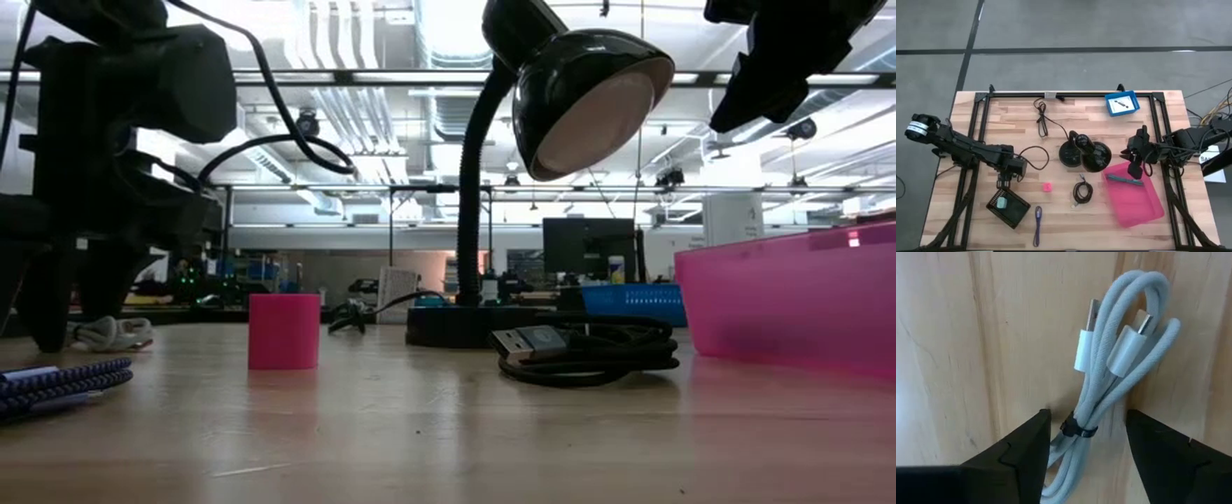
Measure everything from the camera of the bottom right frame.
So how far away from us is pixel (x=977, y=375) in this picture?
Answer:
~0.102 metres
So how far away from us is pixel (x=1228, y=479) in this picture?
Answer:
~0.047 metres
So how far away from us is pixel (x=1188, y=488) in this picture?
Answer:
~0.059 metres
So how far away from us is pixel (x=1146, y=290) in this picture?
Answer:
~0.079 metres
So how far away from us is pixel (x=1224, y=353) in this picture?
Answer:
~0.088 metres
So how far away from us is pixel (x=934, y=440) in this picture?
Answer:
~0.119 metres
